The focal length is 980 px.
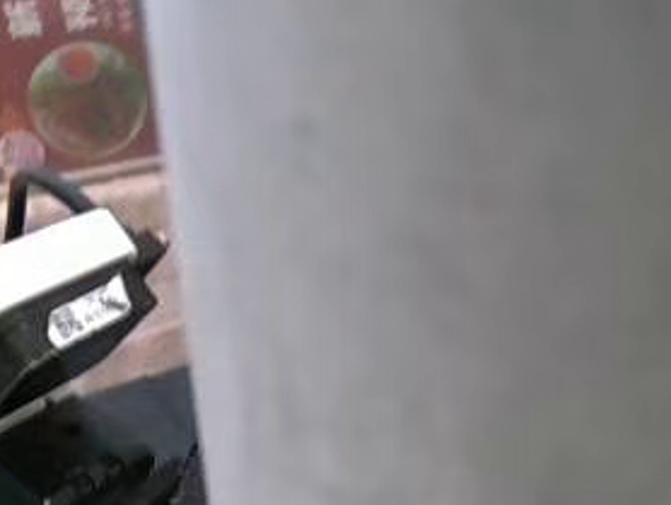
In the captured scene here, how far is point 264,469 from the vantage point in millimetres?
60

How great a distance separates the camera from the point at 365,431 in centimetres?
5.6

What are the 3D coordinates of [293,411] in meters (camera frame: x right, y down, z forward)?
(-0.002, 0.010, 0.058)

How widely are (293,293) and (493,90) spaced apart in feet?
0.053

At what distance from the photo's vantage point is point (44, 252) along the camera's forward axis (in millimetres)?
223

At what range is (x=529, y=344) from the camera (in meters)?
0.051

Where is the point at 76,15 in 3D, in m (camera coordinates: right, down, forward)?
(-0.122, -0.111, 0.488)

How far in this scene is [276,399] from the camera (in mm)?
58

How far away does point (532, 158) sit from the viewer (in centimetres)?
4.9

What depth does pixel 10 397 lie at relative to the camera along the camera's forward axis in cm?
22.7

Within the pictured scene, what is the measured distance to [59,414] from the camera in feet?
0.858

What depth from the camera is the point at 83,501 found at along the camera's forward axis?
0.820 ft

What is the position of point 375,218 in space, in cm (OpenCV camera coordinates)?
(0.2, -0.2, 5.2)

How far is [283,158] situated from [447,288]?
0.011m
